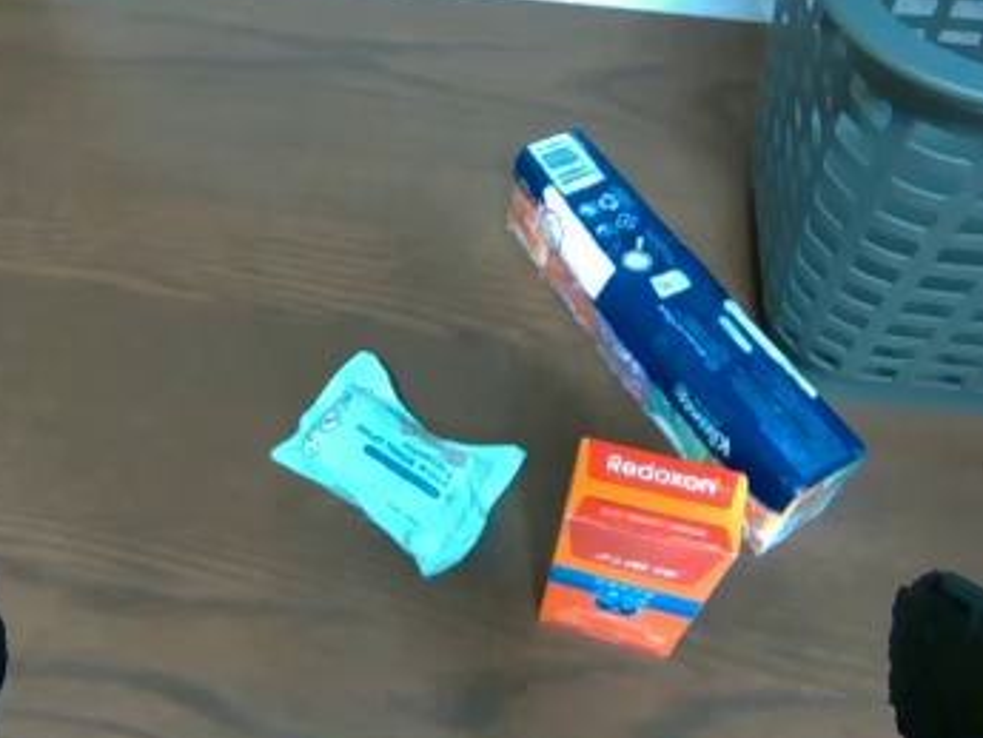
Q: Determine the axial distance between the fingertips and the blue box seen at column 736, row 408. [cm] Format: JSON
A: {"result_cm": 33}
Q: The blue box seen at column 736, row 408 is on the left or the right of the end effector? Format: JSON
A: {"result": "right"}
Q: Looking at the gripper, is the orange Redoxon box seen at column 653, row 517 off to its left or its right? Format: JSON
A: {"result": "right"}
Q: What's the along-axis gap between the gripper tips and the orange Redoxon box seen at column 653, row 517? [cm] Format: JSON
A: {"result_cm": 22}
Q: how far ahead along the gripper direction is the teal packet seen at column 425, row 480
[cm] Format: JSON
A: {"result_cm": 32}
